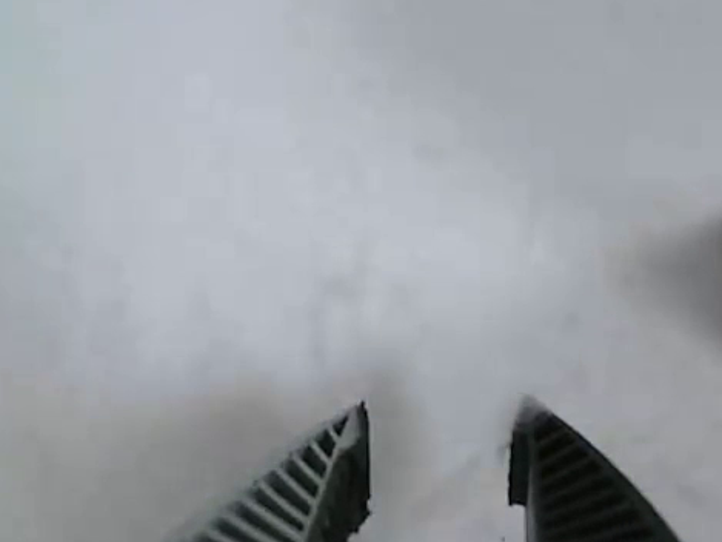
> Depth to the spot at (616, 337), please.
~16.2 cm.
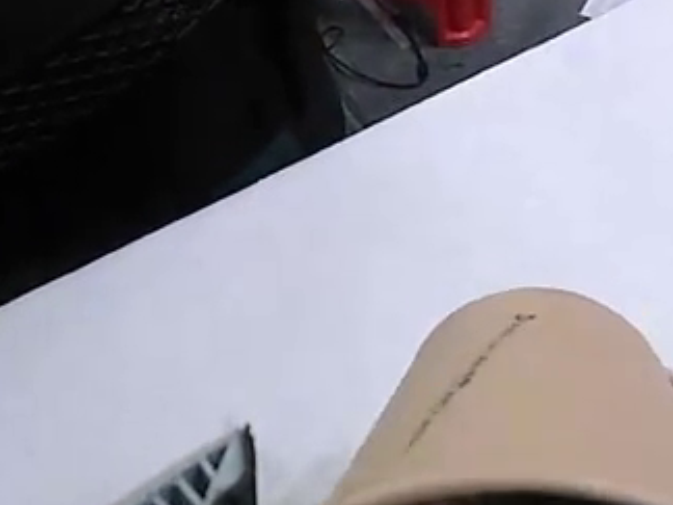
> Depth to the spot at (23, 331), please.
~37.7 cm.
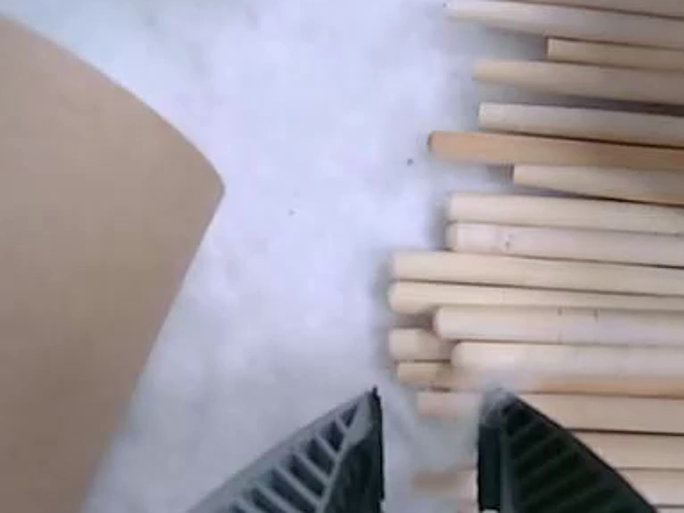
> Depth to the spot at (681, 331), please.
~11.9 cm.
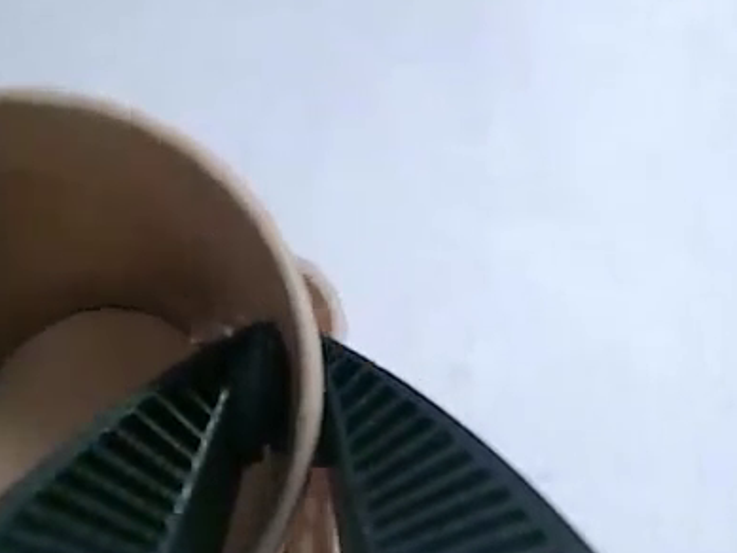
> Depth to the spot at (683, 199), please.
~33.6 cm.
